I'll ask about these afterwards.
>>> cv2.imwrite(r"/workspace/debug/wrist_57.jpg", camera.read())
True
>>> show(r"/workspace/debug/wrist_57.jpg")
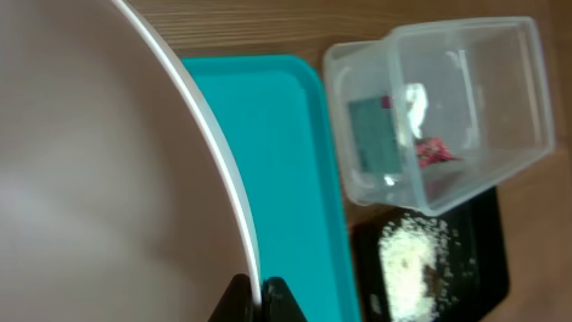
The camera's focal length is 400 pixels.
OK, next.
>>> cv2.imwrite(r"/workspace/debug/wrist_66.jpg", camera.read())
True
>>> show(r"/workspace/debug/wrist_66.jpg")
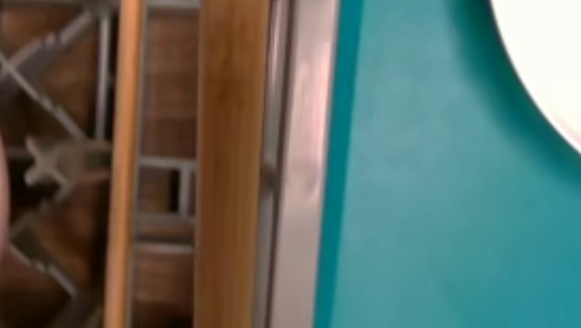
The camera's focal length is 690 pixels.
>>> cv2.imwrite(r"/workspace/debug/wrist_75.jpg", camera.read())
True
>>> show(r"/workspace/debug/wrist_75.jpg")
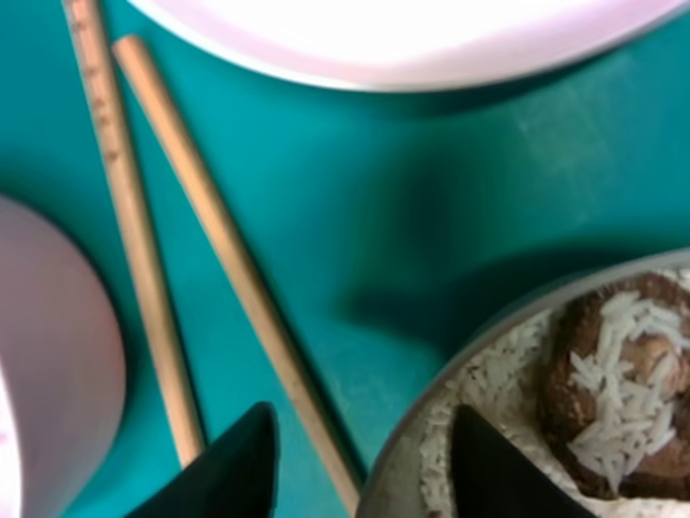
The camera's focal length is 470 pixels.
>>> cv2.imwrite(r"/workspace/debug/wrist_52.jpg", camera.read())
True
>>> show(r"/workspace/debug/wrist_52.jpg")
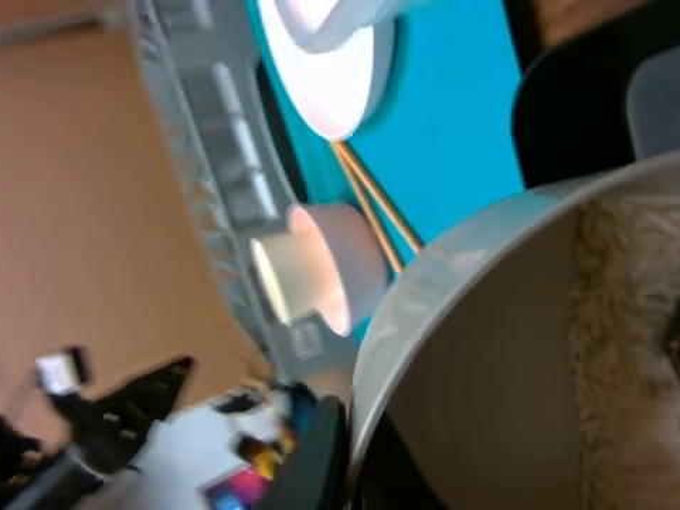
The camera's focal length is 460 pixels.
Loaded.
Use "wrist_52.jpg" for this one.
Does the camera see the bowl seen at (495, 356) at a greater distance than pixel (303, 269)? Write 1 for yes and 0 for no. 0
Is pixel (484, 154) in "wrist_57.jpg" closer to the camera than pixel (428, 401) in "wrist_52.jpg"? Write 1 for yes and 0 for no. 0
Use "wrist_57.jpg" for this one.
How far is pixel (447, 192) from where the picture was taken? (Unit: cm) 44.1 cm
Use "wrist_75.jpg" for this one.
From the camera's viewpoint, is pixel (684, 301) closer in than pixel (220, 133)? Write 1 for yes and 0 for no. 1
